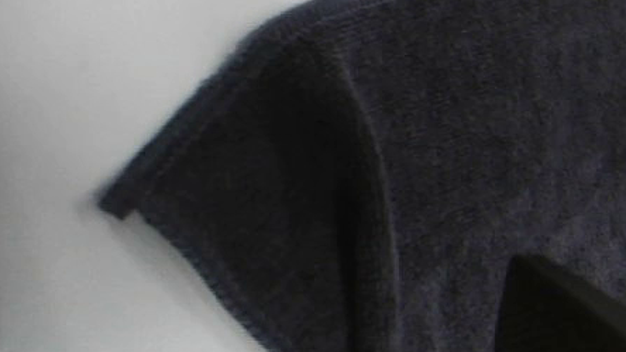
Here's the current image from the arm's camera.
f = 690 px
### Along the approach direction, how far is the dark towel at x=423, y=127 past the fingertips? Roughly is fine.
Around 7 centimeters to go.

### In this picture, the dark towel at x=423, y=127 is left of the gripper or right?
Should be right.

